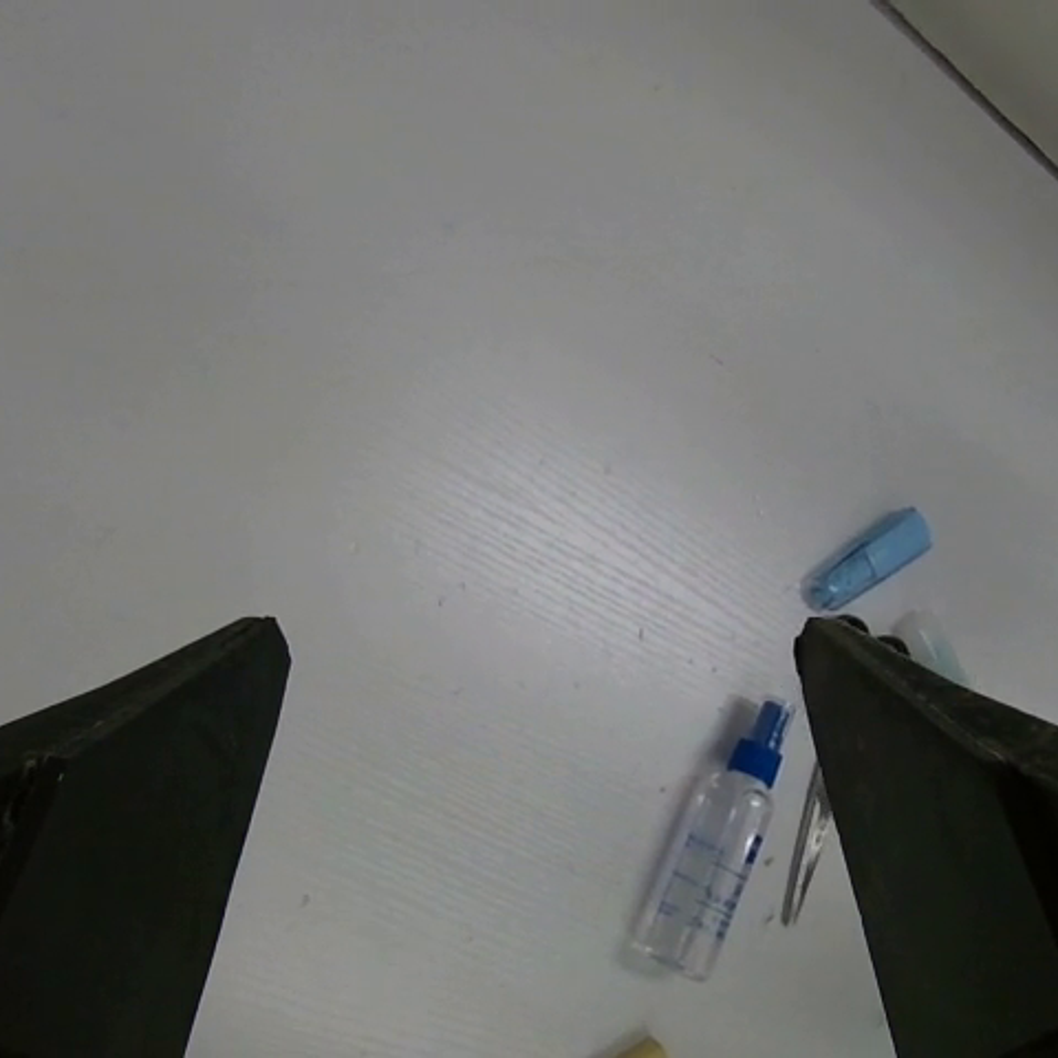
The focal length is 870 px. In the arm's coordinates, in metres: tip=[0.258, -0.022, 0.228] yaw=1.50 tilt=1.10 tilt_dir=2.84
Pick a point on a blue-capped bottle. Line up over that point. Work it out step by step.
Blue-capped bottle: pixel (717, 838)
Going straight down, the gripper lands at: (336, 664)
Error right in the picture ≈ 0.168 m
Error up in the picture ≈ -0.076 m
Picture right, in the arm's axes = (cos(yaw), sin(yaw)) = (cos(1.50), sin(1.50)) = (0.071, 0.997)
Picture up, in the arm's axes = (-sin(yaw), cos(yaw)) = (-0.997, 0.071)
Move = error right × picture right + error up × picture up = 0.168 × (0.071, 0.997) + (-0.076) × (-0.997, 0.071) = (0.088, 0.162) m
Target = tip + move = (0.258, -0.022) + (0.088, 0.162) = (0.346, 0.140) m
Length of the move = √(0.088² + 0.162²) = 0.184 m
Already lined up (within 0.02 m)? 0.184 ≥ 0.02, so no
